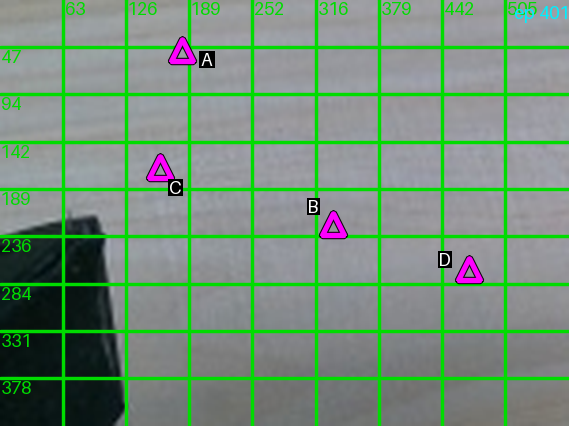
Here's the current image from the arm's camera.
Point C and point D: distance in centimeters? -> 6.2
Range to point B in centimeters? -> 15.8
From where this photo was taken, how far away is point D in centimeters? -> 15.3
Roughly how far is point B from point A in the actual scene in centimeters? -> 4.7
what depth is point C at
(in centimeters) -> 16.3
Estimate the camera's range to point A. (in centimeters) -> 17.2
